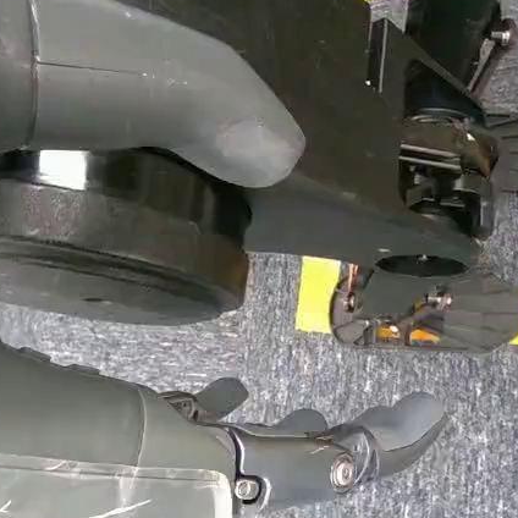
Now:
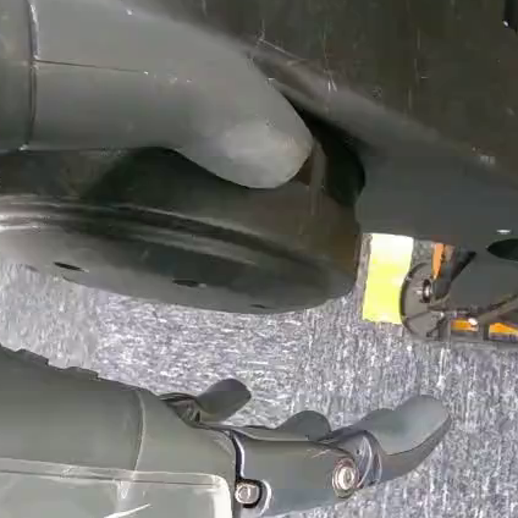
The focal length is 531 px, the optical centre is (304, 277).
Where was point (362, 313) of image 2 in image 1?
[295, 323]
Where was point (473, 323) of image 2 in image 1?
[394, 330]
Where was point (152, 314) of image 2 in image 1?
[90, 330]
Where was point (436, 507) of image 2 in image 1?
[366, 505]
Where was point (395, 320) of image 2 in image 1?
[325, 330]
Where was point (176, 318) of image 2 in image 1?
[115, 333]
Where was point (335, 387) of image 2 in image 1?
[270, 396]
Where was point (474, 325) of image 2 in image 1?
[396, 332]
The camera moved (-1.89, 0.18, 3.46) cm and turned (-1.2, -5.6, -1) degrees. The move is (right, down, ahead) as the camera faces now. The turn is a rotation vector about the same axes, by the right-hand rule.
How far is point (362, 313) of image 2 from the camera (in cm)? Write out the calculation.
Same point in image 1: (295, 323)
Lens distortion: small
Without the rotation = (295, 323) rotated by (1.2, 5.6, 1) degrees = (346, 312)
Parallax in x = 346 - 362 = -16 px
Pixels from centre = 346 - 304 = 42 px
Depth = (focal length * move right - pixels from centre * move ahead) / parallax = (531 * (-1.89) - 42 * 3.46) / (-16) = (-1003.59 - 145.32) / (-16) = -1148.91 / (-16) = 71.8 cm
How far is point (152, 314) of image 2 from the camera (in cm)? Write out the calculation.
Same point in image 1: (90, 330)
Lens distortion: small
Without the rotation = (90, 330) rotated by (1.2, 5.6, 1) degrees = (148, 314)
Parallax in x = 148 - 152 = -4 px, too small to triangulate
Estimated depth: about 94.9 cm
